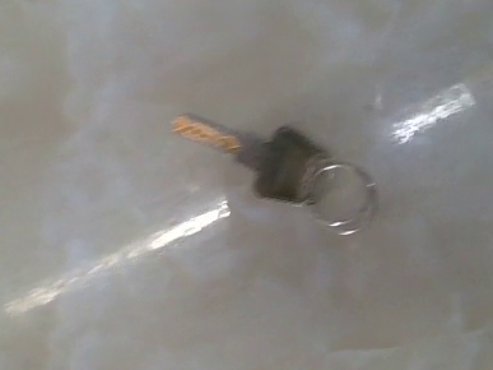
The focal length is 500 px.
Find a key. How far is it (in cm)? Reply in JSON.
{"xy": [268, 163], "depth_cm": 16.2}
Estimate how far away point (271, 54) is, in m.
0.15
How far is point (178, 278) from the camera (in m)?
0.18
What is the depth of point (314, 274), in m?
0.17
